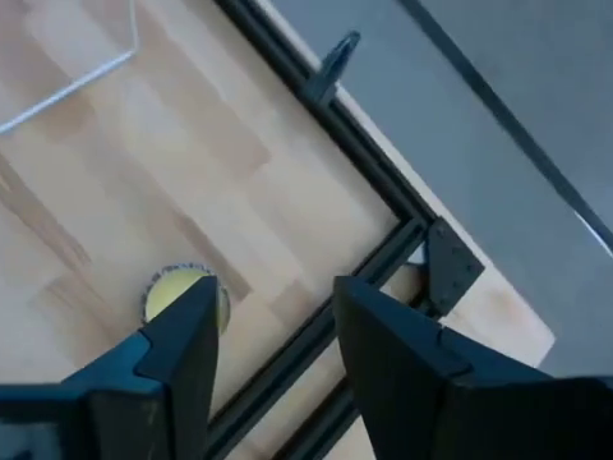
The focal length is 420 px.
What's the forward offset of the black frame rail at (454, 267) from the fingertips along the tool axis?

Looks like 21.5 cm.

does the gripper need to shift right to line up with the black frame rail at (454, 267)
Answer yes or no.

Yes

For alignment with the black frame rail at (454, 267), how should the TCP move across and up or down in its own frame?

It's 16.1 cm to the right and 9.4 cm down.

